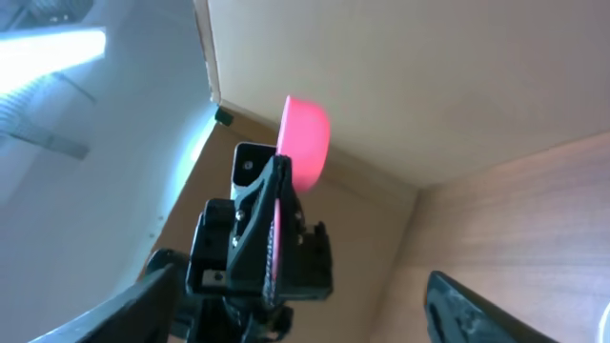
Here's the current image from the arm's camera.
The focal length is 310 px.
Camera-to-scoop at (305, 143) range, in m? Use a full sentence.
In camera coordinates, the scoop at (305, 143) has a depth of 0.19 meters.
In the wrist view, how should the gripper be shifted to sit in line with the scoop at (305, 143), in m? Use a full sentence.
The lateral and vertical move bringing the gripper in line with the scoop at (305, 143) is 0.00 meters right and 0.01 meters up.
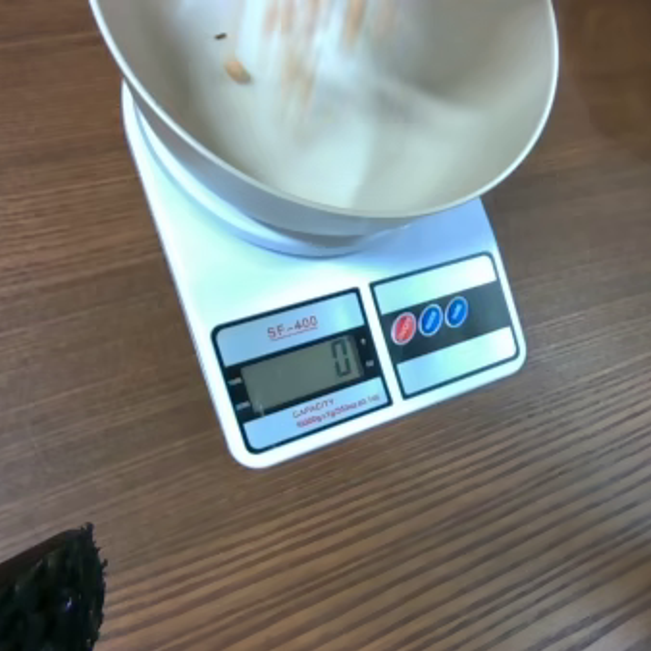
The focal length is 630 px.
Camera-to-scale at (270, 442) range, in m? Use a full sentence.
In camera coordinates, the scale at (270, 442) has a depth of 0.26 meters.
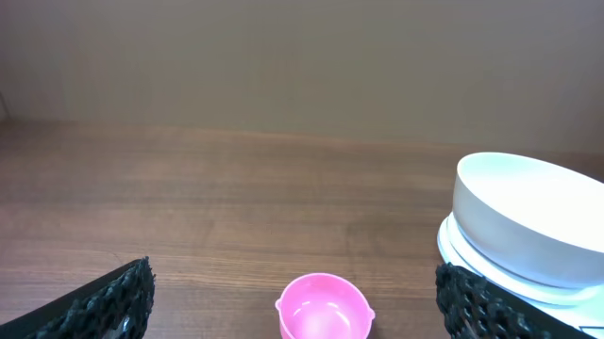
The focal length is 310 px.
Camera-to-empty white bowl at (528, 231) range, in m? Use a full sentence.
In camera coordinates, the empty white bowl at (528, 231) has a depth of 0.24 meters.
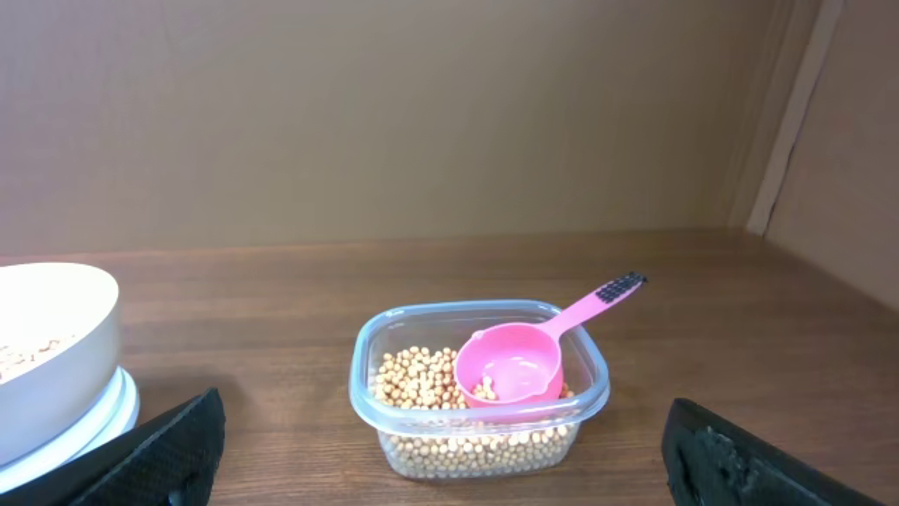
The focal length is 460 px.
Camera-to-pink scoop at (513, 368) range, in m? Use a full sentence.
In camera coordinates, the pink scoop at (513, 368) has a depth of 0.33 meters.
